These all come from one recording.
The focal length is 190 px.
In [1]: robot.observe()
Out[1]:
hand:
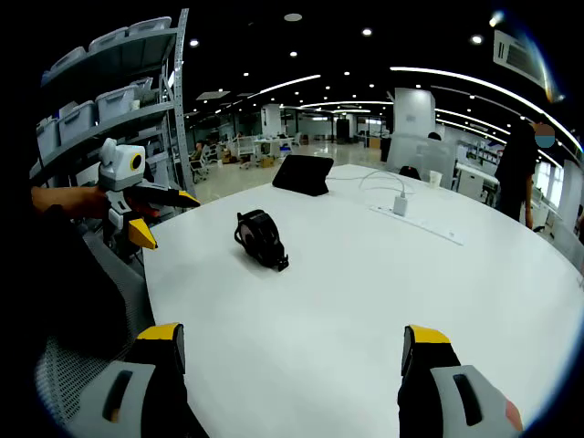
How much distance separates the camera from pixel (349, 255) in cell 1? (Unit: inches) Around 13.8in.
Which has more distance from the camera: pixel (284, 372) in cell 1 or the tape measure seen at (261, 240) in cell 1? The tape measure seen at (261, 240) in cell 1.
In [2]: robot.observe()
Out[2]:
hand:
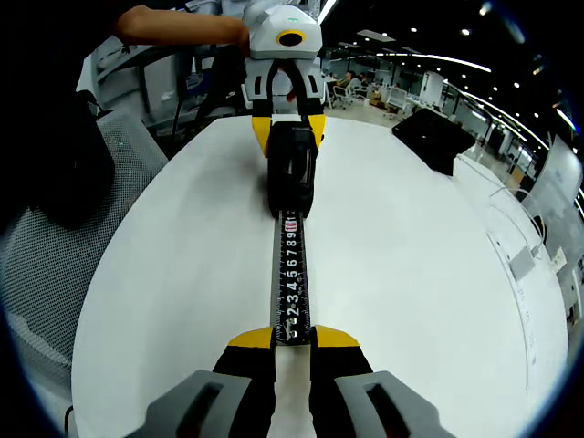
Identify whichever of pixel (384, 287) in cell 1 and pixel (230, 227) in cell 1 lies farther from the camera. Pixel (230, 227) in cell 1.
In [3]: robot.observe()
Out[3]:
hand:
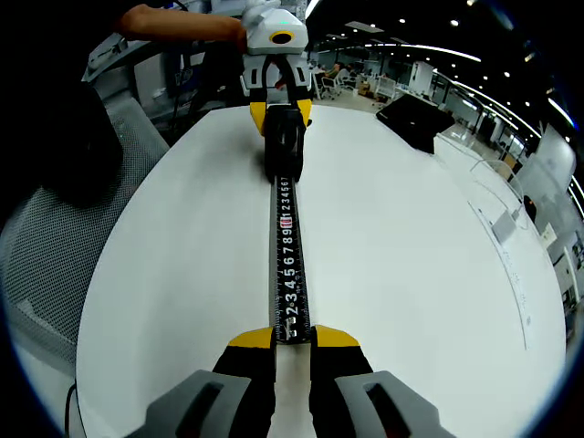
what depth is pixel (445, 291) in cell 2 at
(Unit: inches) Around 5.9in.
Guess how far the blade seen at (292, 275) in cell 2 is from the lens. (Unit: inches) Around 5.6in.
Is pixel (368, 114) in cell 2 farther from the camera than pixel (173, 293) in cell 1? Yes.
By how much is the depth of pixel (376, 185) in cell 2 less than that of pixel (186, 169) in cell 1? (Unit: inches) 25.7in.
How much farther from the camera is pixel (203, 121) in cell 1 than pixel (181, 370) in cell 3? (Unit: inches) 189.1in.
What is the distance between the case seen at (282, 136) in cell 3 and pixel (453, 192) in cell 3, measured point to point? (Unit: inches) Around 12.7in.
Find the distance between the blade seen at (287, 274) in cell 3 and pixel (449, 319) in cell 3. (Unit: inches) Around 6.6in.
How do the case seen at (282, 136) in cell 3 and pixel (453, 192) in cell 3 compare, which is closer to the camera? The case seen at (282, 136) in cell 3.
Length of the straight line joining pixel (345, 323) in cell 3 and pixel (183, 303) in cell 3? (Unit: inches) Around 5.1in.
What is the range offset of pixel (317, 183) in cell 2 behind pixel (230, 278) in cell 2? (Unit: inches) Around 3.8in.
